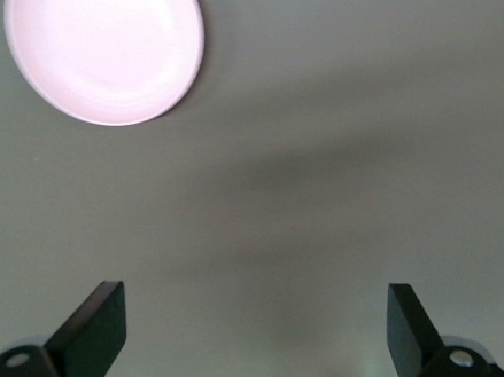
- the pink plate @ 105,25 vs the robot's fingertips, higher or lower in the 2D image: higher
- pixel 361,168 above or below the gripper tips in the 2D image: above
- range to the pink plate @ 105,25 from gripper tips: 386 mm
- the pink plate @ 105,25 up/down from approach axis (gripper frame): up 140 mm
